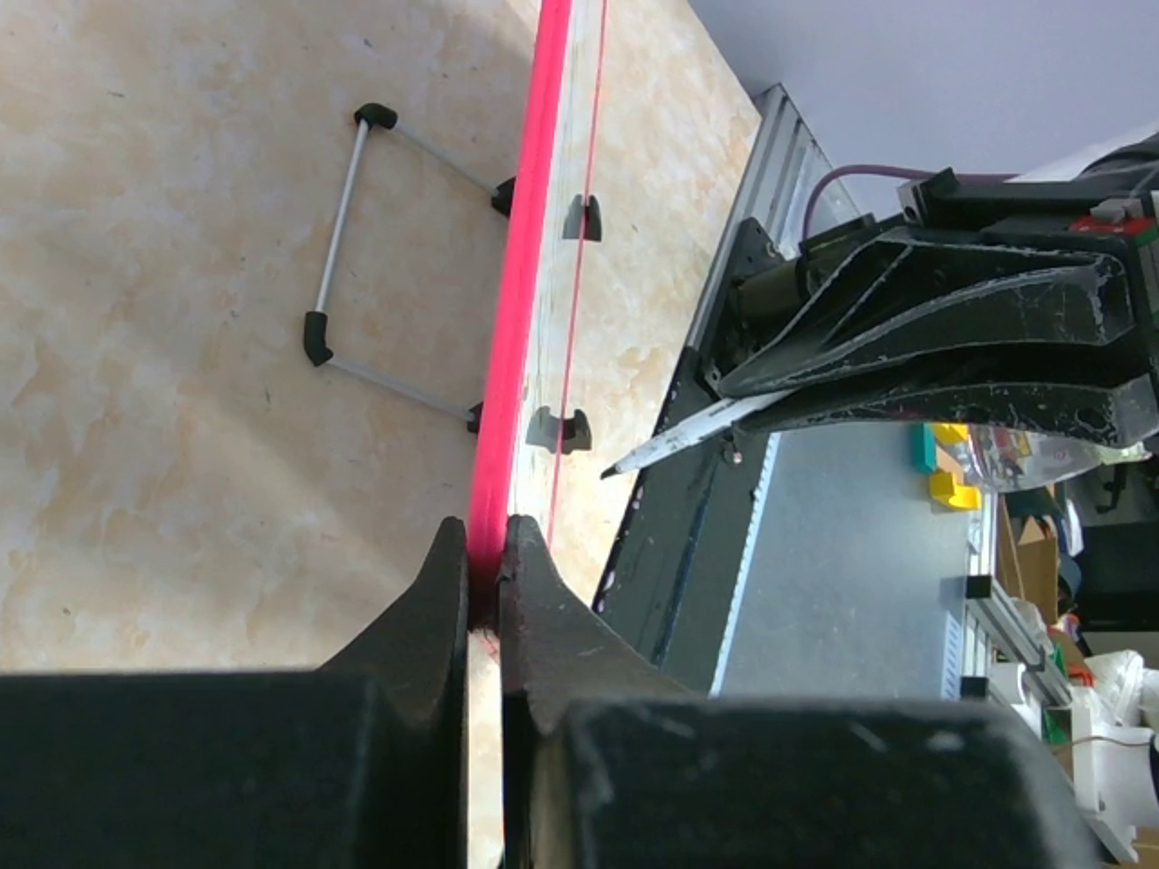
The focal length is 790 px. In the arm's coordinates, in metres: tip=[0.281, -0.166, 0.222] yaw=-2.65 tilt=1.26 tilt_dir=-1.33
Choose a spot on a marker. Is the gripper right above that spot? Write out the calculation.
Marker: pixel (710, 420)
Where the gripper would land: (158, 610)
Offset right in the image ≈ 0.145 m
Offset up in the image ≈ 0.067 m
Image right, in the arm's axes = (cos(yaw), sin(yaw)) = (cos(-2.65), sin(-2.65)) = (-0.882, -0.472)
Image up, in the arm's axes = (-sin(yaw), cos(yaw)) = (0.472, -0.882)
Move = offset right × image right + offset up × image up = 0.145 × (-0.882, -0.472) + 0.067 × (0.472, -0.882) = (-0.096, -0.128) m
New position = tip + move = (0.281, -0.166) + (-0.096, -0.128) = (0.185, -0.294) m
Length of the move = √((-0.096)² + (-0.128)²) = 0.160 m
Lined up (within 0.02 m)? 0.160 ≥ 0.02, so no
